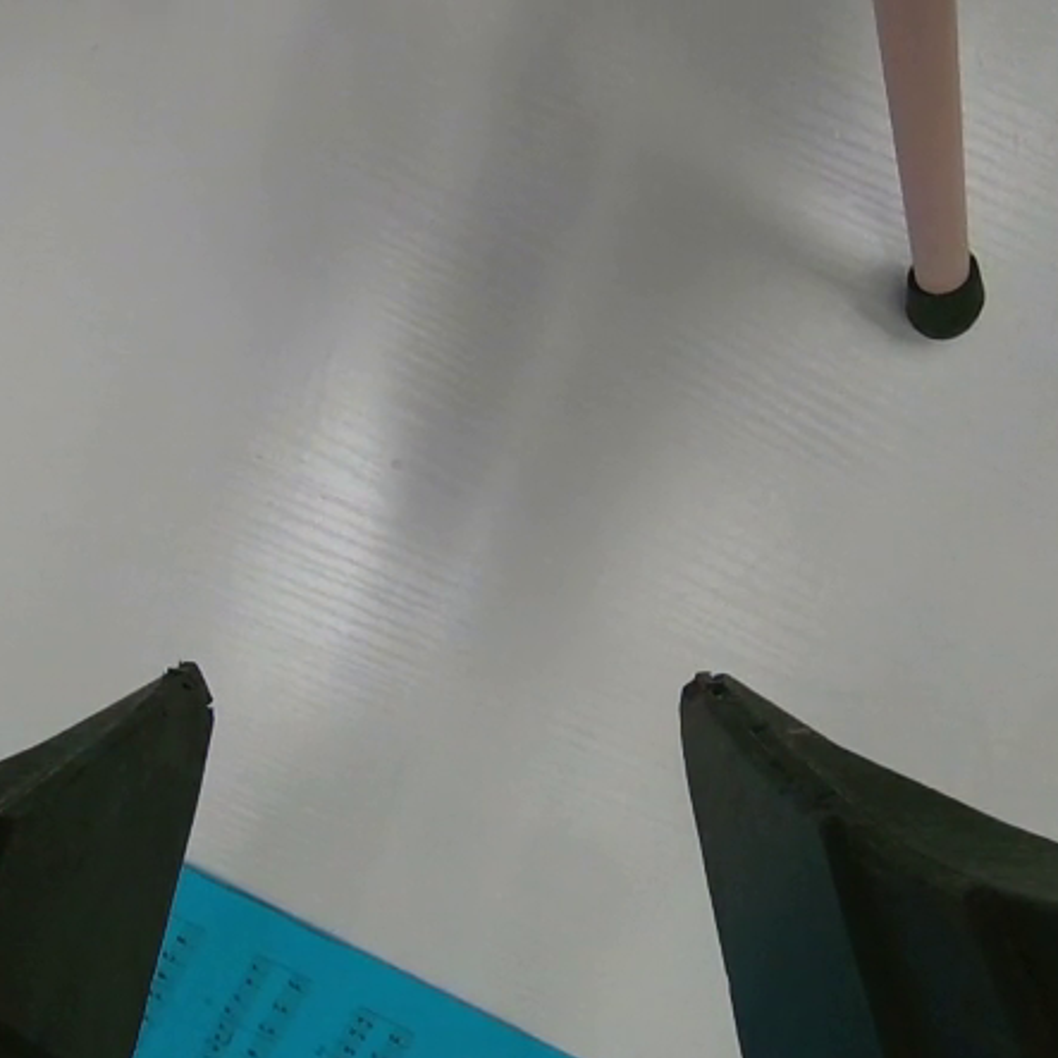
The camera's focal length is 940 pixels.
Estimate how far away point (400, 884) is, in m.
0.322
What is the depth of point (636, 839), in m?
0.315
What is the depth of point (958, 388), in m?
0.276
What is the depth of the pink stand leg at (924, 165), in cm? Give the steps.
Physical span ≈ 1.3 cm
Edge pixels: (899, 168), (963, 162)
Span in the image = √((963 − 899)² + (168 − 162)²) = 64 px
Depth = focal length × physical span ÷ span in the image = 940 × 1.3 ÷ 64 = 19.1 cm
